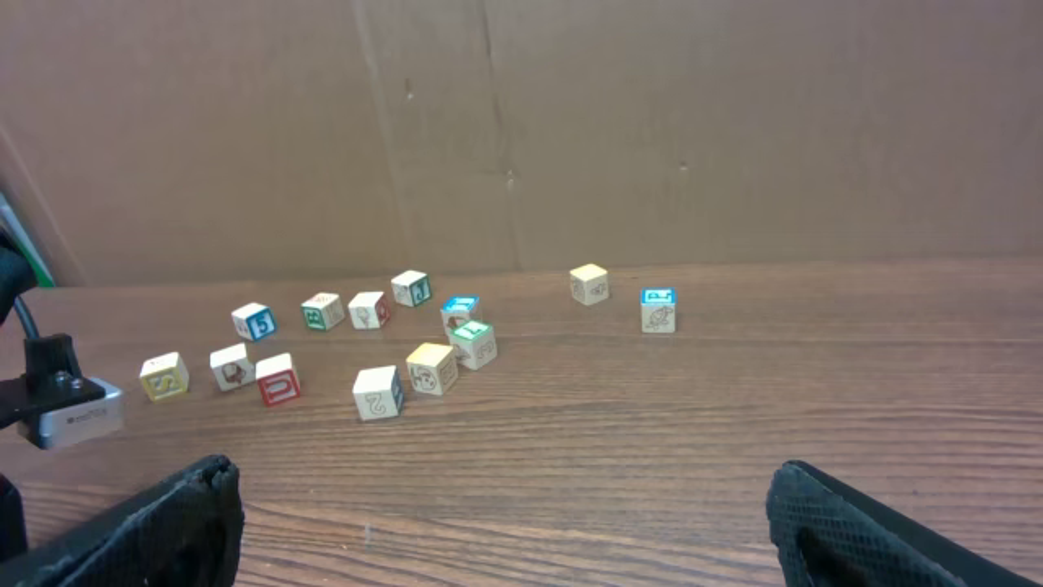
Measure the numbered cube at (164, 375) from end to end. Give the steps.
Actual span ≈ 3.7 cm
Edges: (158, 358), (171, 395)
Span in the image = √((171 - 158)² + (395 - 358)²) = 39 px
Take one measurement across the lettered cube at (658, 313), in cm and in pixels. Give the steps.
Actual span ≈ 3.8 cm
Edges: (658, 289), (658, 331)
Span in the image = 331 - 289 = 42 px
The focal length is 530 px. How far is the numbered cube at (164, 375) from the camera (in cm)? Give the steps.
Depth = focal length · actual span / span in the image = 530 · 3.7 / 39 = 50.3 cm
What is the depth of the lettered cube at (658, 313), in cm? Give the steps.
Depth = focal length · actual span / span in the image = 530 · 3.8 / 42 = 48.0 cm
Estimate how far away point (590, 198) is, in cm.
60.2
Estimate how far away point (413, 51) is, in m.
0.58
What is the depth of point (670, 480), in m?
0.33
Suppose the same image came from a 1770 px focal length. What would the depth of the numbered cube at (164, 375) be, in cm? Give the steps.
Depth = focal length · actual span / span in the image = 1770 · 3.7 / 39 = 167.9 cm
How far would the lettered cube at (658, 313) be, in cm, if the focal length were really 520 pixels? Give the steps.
Depth = focal length · actual span / span in the image = 520 · 3.8 / 42 = 47.0 cm
